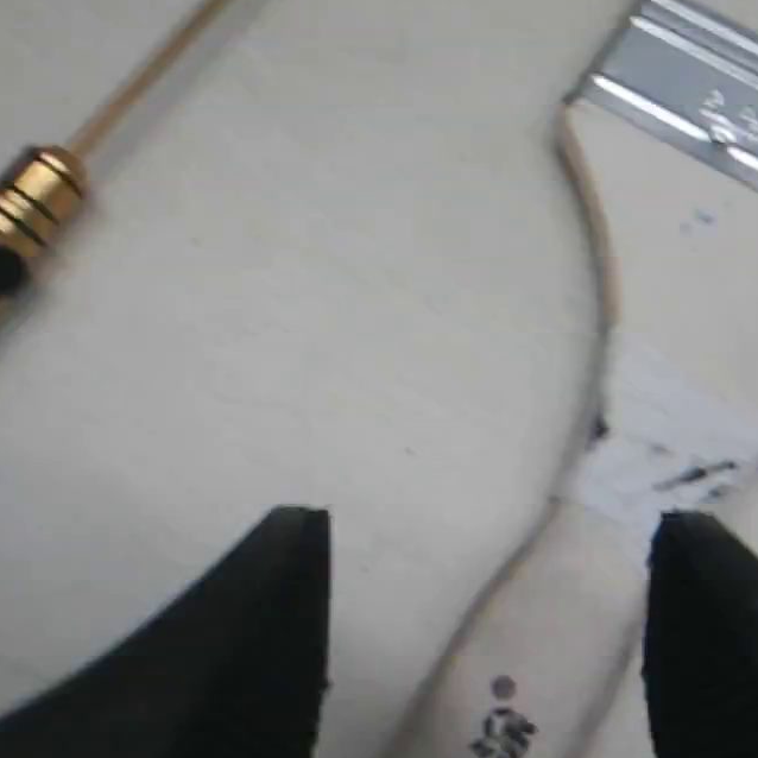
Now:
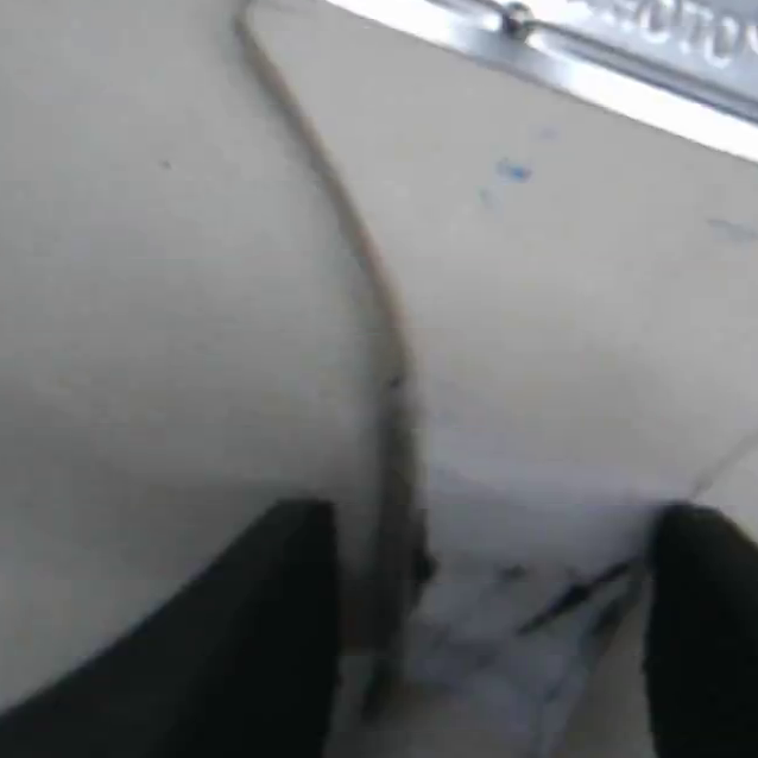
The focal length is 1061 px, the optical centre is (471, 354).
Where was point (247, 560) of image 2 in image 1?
on the gripper
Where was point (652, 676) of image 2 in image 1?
on the gripper
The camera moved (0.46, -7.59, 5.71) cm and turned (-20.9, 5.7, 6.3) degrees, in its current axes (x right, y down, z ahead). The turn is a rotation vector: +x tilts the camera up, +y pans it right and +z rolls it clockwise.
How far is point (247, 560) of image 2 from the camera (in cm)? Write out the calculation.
Same point in image 1: it moves with the camera, so can't triangulate
Depth ≈ 10.0 cm
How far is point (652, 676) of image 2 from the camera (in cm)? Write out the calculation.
Same point in image 1: it moves with the camera, so can't triangulate
Depth ≈ 11.7 cm
